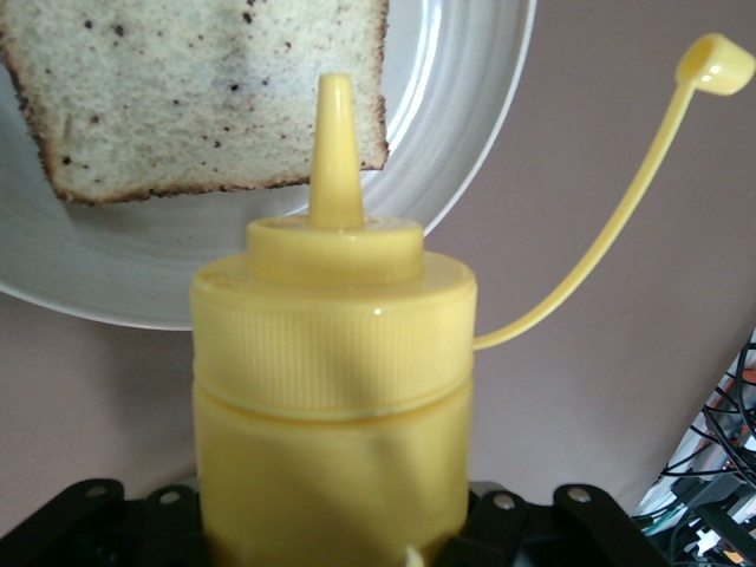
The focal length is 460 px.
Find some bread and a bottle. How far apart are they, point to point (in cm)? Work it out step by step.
Bread: pixel (202, 95), depth ≈ 13.6 cm
Bottle: pixel (337, 390), depth ≈ 7.5 cm
Gap in the image plane ≈ 8.7 cm
Depth gap = 13.6 - 7.5 = 6.1 cm
Straight-line distance = √(gap in the image plane² + depth gap²) = √(8.7² + 6.1²) = 10.6 cm
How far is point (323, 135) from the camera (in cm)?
8.9
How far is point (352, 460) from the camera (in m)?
0.078
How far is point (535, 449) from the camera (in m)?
0.414
